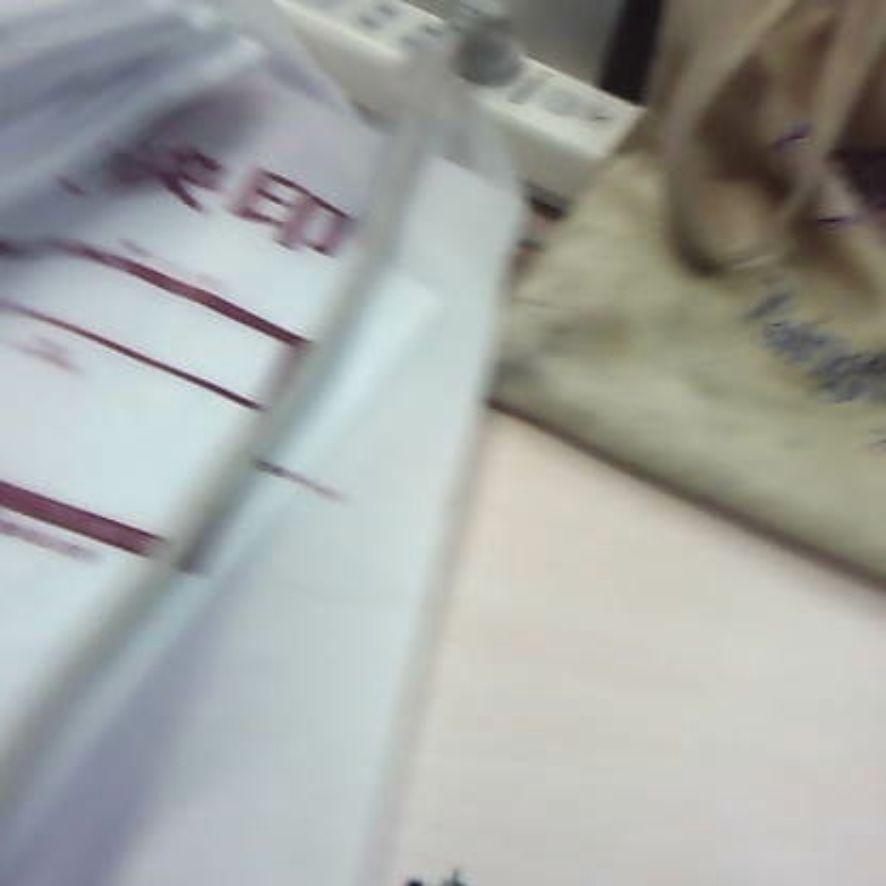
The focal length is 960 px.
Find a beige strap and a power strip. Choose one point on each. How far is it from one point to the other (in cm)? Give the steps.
Beige strap: pixel (731, 222), depth ≈ 40.1 cm
Power strip: pixel (561, 126), depth ≈ 42.5 cm
Difference in the image plane ≈ 8.5 cm
Depth difference = 42.5 − 40.1 = 2.4 cm
Distance = √(difference in the image plane² + depth difference²) = √(8.5² + 2.4²) = 8.8 cm
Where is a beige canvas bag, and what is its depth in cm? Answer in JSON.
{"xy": [855, 307], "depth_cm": 41.3}
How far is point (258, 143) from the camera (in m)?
0.33
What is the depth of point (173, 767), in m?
0.19
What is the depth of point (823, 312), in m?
0.41
